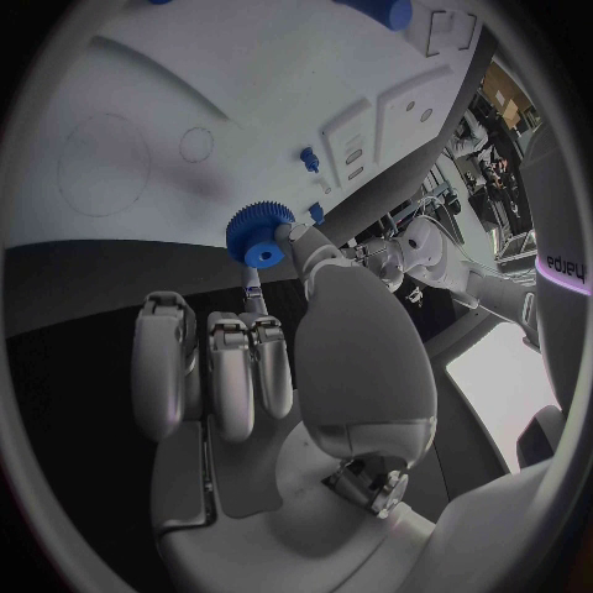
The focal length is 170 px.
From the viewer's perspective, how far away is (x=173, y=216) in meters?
0.114

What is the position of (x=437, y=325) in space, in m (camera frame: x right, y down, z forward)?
(2.392, 0.393, 2.096)

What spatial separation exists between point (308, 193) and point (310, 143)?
0.074m

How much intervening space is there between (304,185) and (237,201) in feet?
0.278

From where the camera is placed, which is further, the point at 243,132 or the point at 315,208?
the point at 315,208

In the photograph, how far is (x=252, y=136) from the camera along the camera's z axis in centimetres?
9.7

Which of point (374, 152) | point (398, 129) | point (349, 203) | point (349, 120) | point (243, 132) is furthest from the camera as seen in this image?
point (349, 203)

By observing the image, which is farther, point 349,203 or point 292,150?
point 349,203

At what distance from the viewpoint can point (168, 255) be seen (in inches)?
6.05

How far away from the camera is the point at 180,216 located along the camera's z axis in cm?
12.0

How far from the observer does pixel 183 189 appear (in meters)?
0.100

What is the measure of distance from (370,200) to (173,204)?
403 millimetres

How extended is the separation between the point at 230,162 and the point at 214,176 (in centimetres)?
1.5

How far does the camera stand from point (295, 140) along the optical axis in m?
0.120

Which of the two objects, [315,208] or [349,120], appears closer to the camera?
[349,120]

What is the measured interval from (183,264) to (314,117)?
197 mm

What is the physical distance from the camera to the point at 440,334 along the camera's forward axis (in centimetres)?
209.0

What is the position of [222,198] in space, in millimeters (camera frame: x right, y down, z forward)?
(-64, -72, 135)

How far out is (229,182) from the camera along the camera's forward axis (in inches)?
4.86

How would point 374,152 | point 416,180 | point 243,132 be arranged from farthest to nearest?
1. point 416,180
2. point 374,152
3. point 243,132

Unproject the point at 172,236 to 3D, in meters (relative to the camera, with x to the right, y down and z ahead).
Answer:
(-0.115, -0.045, 0.131)

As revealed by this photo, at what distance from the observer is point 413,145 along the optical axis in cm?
18.7

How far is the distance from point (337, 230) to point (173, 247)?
0.401m
